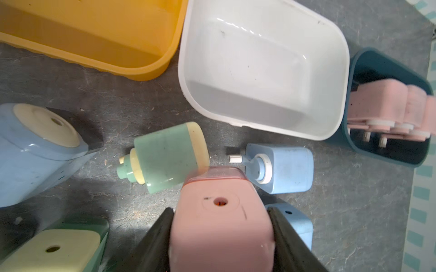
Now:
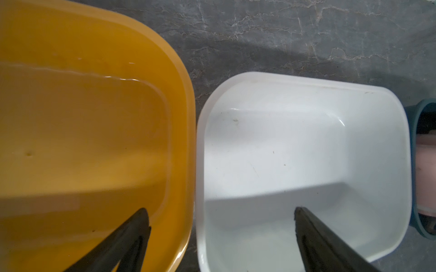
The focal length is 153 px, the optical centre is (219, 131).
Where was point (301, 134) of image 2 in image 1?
[273, 61]
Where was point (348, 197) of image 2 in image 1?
[303, 122]
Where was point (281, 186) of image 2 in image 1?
[250, 93]
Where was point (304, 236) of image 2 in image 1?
on the gripper
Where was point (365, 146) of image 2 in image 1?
[321, 81]
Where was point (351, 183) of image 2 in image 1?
[307, 113]
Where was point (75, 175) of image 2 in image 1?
[105, 26]
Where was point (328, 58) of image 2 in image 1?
hidden
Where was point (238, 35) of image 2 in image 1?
out of view
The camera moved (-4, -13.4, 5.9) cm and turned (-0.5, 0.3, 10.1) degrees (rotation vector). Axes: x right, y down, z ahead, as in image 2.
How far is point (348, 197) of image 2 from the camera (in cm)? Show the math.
Match in image 1: (303, 122)
Lens distortion: small
Corrected for the turn = (303, 122) rotated by (0.5, -0.3, -10.1) degrees = (299, 106)
Parallax in y = 106 - 197 = -91 px
Pixels from centre = 106 - 131 = -25 px
Depth = (focal length * move down - pixels from centre * move ahead) / parallax = (153 * (-13.4) - (-25) * 5.9) / (-91) = (-2050.2 - (-147.5)) / (-91) = -1902.7 / (-91) = 20.9 cm
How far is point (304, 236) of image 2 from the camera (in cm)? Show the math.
Match in image 1: it moves with the camera, so can't triangulate
Depth by eye ~ 8.3 cm
